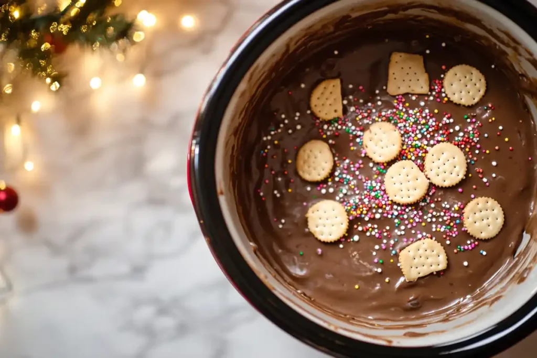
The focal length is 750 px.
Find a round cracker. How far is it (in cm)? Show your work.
Position in the image: (405, 182)
Opposite edges: (388, 168), (422, 197)
Size in the image = √((422 − 388)² + (197 − 168)²) = 45 px
Actual size ≈ 3.9 cm
Distance = focal length × actual size ÷ size in the image = 750 × 3.9 ÷ 45 = 65.0 cm
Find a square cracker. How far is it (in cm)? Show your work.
Position in the image: (407, 74)
Opposite edges: (393, 52), (419, 94)
Size in the image = √((419 − 393)² + (94 − 52)²) = 49 px
Actual size ≈ 4.3 cm
Distance = focal length × actual size ÷ size in the image = 750 × 4.3 ÷ 49 = 65.8 cm
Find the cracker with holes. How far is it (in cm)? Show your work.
Position in the image: (422, 259)
Opposite edges: (400, 268), (445, 250)
Size in the image = √((445 − 400)² + (268 − 250)²) = 48 px
Actual size ≈ 4.1 cm
Distance = focal length × actual size ÷ size in the image = 750 × 4.1 ÷ 48 = 64.1 cm
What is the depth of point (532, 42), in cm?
60.2
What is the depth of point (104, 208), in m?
0.677
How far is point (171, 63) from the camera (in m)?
0.670
